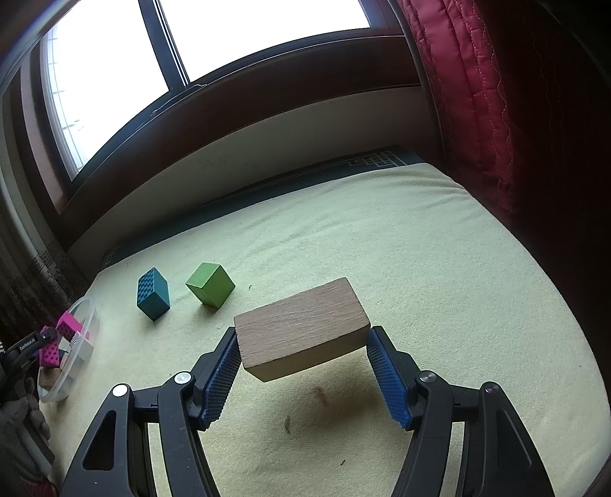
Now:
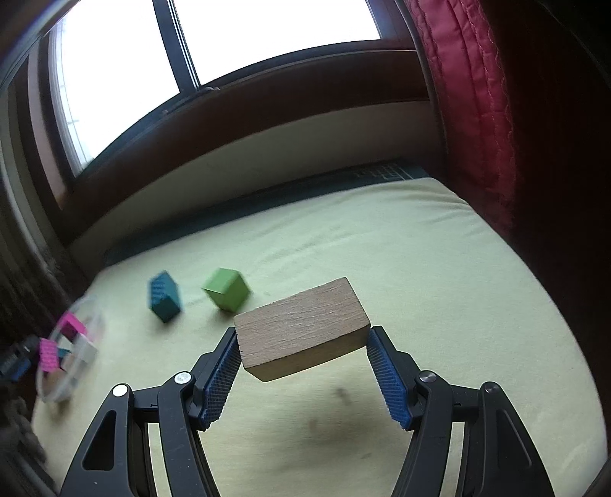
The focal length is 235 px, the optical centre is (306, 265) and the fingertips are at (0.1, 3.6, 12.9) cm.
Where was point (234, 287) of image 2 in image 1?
[218, 282]
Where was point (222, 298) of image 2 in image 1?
[205, 293]
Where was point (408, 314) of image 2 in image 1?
[403, 307]
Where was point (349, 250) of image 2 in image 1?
[337, 239]
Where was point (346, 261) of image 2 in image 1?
[333, 251]
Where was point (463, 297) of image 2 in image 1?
[462, 288]
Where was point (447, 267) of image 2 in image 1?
[442, 255]
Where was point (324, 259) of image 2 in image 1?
[310, 250]
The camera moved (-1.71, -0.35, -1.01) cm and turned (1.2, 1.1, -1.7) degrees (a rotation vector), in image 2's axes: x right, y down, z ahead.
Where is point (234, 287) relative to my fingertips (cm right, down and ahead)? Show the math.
Match in image 1: (218, 282)
Lens distortion: too large to triangulate
Estimated depth ~ 19.7 cm
Right of the camera ~ -6.3 cm
Down from the camera ~ 1.9 cm
Offset = (right, down, depth) - fingertips = (-6.3, 1.9, 19.7) - (0.1, 3.6, 12.9) = (-6.4, -1.7, 6.8) cm
Between the fingers? no
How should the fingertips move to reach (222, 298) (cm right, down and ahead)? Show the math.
Match in image 1: (205, 293)
Lens distortion: too large to triangulate
Estimated depth ~ 18.9 cm
Right of the camera ~ -7.1 cm
Down from the camera ~ 2.8 cm
Offset = (right, down, depth) - fingertips = (-7.1, 2.8, 18.9) - (0.1, 3.6, 12.9) = (-7.2, -0.8, 6.0) cm
Between the fingers? no
